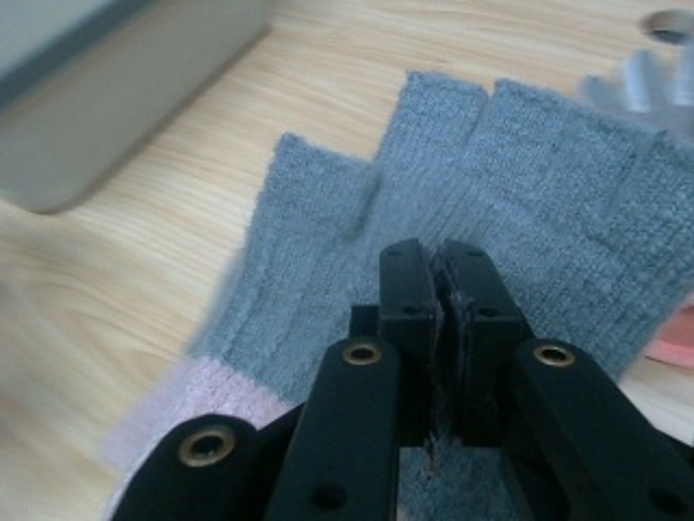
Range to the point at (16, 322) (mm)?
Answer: about 271 mm
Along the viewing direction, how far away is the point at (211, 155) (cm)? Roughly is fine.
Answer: about 33 cm
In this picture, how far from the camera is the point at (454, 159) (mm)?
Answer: about 139 mm
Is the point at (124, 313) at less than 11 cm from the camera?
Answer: no
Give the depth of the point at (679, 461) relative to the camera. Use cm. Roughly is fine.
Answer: about 5 cm
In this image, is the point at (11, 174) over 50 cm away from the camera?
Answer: no
